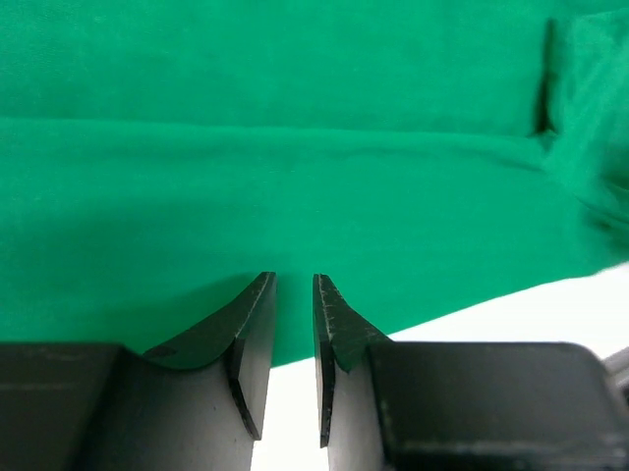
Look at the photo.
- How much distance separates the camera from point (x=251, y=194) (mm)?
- Approximately 159mm.
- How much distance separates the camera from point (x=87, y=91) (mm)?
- Approximately 123mm.
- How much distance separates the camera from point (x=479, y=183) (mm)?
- Approximately 222mm.
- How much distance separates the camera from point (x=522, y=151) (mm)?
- Approximately 232mm.
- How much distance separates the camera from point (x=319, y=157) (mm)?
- Approximately 171mm.
